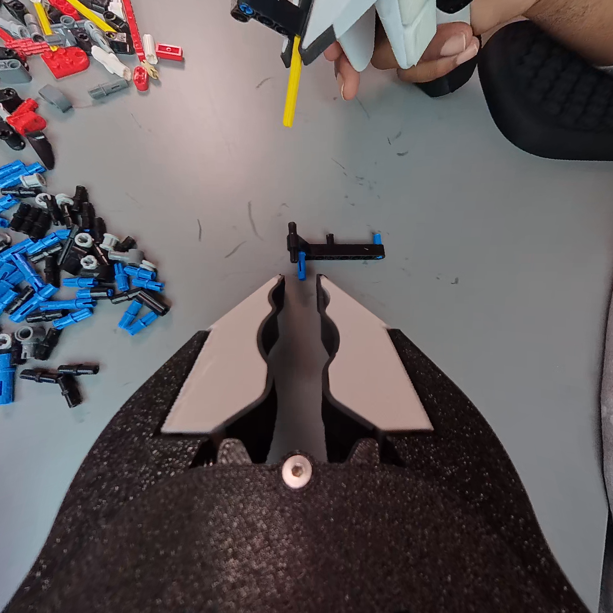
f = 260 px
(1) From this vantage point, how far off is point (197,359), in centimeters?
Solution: 8.3 cm
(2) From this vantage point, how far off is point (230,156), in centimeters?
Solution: 17.2 cm
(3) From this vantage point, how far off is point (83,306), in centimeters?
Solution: 13.5 cm
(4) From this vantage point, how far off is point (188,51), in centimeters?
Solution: 18.4 cm
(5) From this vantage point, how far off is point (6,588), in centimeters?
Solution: 11.0 cm
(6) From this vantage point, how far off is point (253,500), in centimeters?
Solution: 4.8 cm
